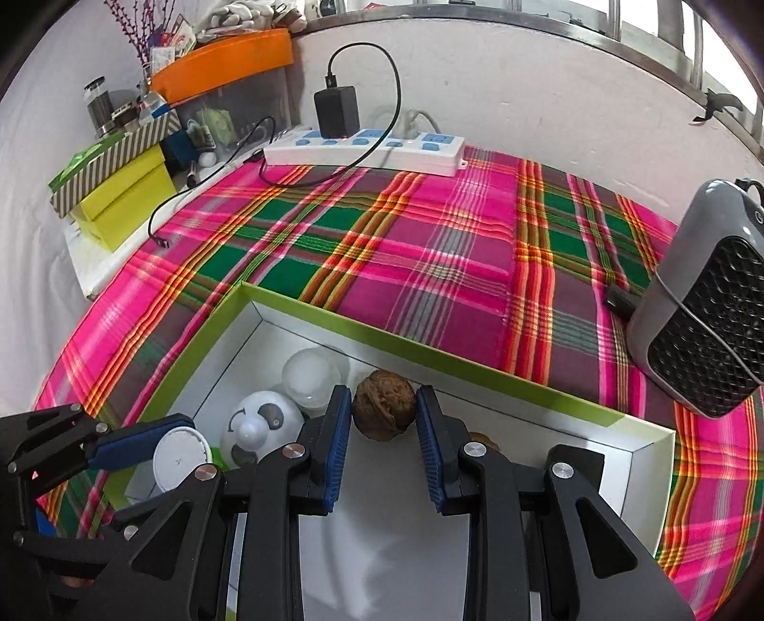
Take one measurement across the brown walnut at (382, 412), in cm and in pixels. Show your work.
Physical size ~ 3.0 cm
Opposite edges: (375, 441), (394, 372)
Apparent size = sqrt((394 - 375)**2 + (441 - 372)**2) = 72 px
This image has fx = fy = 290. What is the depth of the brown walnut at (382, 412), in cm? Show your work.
Distance from the camera = focal length * physical size / apparent size = 290 * 3.0 / 72 = 12.1 cm
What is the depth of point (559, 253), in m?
0.198
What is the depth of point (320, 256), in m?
0.208
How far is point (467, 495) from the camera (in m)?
0.065
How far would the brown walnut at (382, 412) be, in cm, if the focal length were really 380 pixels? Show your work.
Distance from the camera = focal length * physical size / apparent size = 380 * 3.0 / 72 = 15.8 cm
